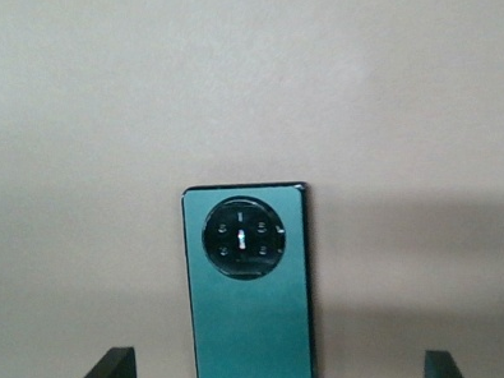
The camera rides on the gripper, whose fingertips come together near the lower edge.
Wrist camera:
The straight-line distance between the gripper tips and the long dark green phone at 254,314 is 0.12 m.
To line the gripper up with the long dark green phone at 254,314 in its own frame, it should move 0.02 m left and 0.03 m down.
